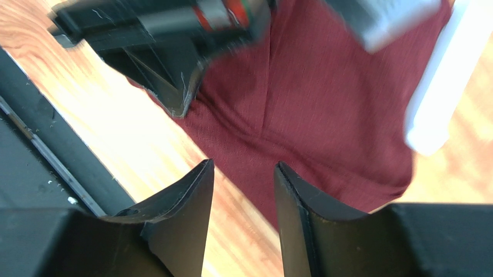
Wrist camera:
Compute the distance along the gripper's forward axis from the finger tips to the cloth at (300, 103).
About 86 mm
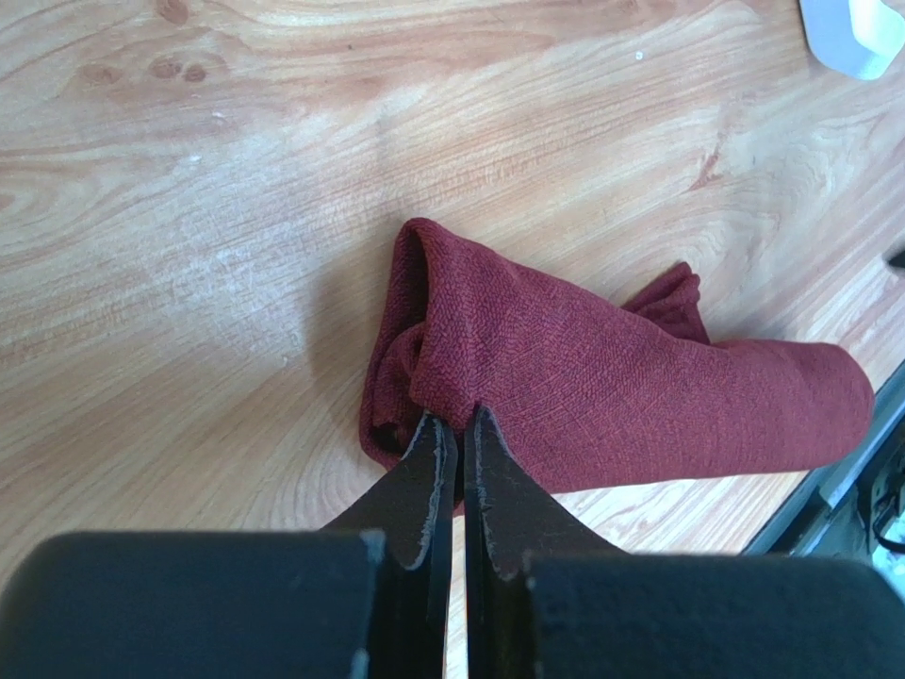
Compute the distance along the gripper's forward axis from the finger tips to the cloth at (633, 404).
About 21 mm
